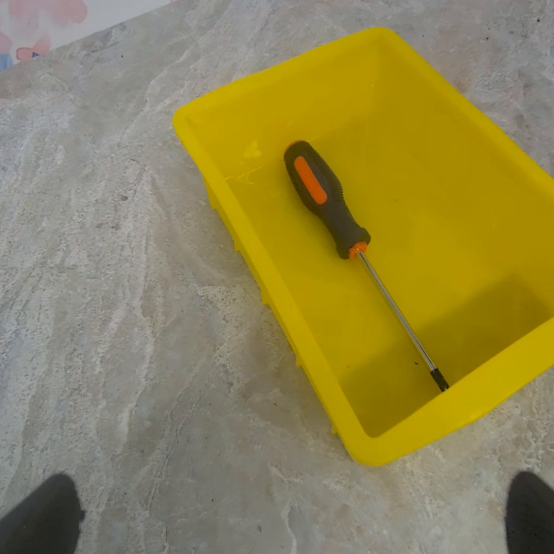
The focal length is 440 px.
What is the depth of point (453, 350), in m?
0.280
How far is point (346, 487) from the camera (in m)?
0.248
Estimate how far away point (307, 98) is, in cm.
34.2
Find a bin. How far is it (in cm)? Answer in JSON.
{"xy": [423, 432], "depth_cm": 19.5}
